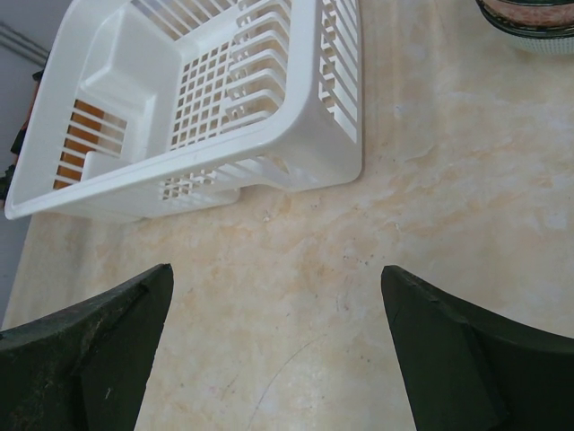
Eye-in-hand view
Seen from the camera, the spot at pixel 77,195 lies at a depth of 31 centimetres.
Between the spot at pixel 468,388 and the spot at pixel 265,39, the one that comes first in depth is the spot at pixel 468,388.
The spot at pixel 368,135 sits 32 centimetres from the camera.
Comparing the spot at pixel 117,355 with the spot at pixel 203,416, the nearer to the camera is the spot at pixel 117,355.
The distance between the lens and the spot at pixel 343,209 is 32 centimetres.
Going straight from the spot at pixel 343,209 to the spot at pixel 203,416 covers 25 centimetres.
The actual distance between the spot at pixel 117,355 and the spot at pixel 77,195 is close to 25 centimetres.
